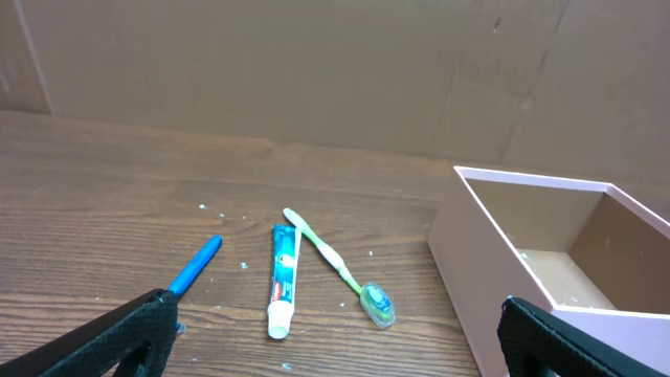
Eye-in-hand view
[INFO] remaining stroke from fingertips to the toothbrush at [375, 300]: 155 mm
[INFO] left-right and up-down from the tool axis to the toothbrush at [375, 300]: right: 34 mm and down: 146 mm
